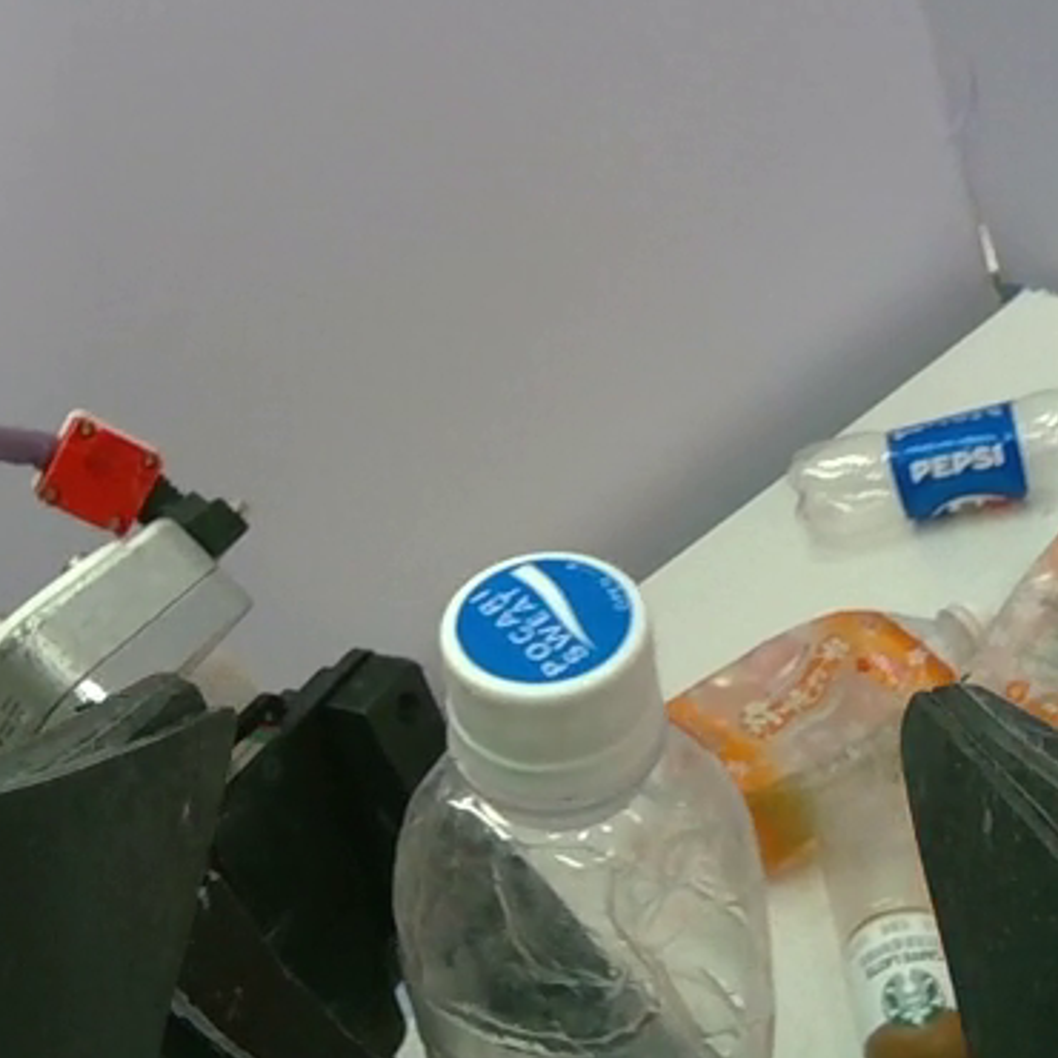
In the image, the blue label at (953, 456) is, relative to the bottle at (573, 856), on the right.
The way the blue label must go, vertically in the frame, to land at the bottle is down.
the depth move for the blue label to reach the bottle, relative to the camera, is closer
